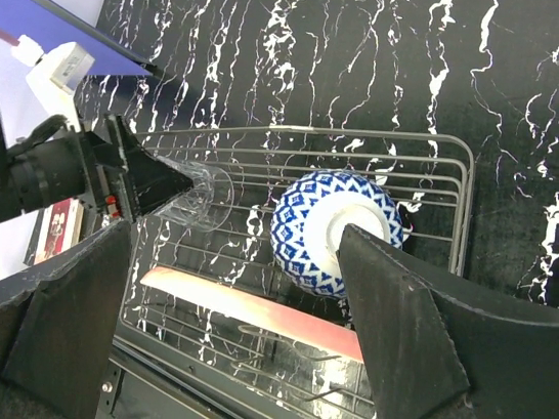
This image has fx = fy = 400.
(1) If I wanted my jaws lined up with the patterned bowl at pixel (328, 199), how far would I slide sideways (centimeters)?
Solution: 7.6 centimeters right
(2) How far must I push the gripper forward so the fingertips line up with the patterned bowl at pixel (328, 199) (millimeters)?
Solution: 111 millimeters
